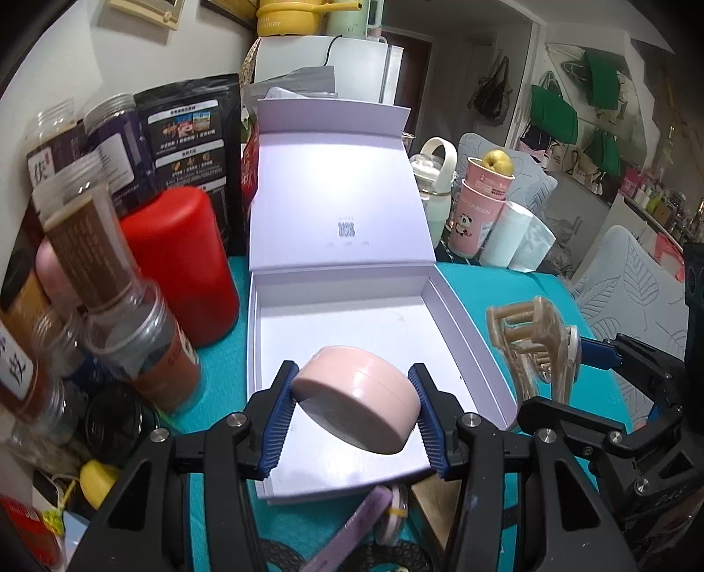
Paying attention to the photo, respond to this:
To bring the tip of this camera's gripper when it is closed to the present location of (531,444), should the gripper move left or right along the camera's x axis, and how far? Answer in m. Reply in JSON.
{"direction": "right", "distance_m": 0.059}

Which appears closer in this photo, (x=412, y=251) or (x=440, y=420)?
(x=440, y=420)

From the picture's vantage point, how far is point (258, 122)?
0.31 m

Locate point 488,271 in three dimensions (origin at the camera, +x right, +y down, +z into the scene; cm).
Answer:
(24.0, -4.6, 42.6)

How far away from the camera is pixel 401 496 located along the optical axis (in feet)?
0.50

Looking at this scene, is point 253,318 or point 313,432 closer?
point 313,432

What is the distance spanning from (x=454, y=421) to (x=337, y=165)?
343 millimetres

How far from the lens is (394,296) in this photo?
0.35 meters

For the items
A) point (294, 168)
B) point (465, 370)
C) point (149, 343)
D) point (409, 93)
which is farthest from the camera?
point (409, 93)

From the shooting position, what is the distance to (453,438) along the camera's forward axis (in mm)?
72

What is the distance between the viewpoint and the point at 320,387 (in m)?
0.09

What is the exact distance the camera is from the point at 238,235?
13.96 inches

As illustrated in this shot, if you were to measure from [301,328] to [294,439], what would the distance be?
0.423ft

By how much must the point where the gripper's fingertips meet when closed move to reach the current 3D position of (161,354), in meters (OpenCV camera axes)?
(-0.148, 0.009, 0.041)

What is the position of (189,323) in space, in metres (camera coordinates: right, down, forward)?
(-0.162, 0.026, 0.237)

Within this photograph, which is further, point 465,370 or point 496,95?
point 496,95

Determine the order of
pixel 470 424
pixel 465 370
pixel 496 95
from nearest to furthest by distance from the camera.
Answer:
pixel 470 424 < pixel 465 370 < pixel 496 95

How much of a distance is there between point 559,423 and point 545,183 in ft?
2.04

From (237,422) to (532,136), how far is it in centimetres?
214.6

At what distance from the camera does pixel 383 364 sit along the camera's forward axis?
90 millimetres

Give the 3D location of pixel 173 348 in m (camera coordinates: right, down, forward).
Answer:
(-0.145, 0.041, 0.185)

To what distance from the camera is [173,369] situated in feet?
0.60

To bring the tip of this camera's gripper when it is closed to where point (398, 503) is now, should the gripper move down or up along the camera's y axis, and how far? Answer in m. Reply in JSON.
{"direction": "down", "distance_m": 0.107}

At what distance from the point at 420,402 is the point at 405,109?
40.6 centimetres

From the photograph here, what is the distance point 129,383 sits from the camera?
0.15 m

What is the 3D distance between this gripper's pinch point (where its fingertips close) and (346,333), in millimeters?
177

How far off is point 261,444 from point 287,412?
0.03 metres
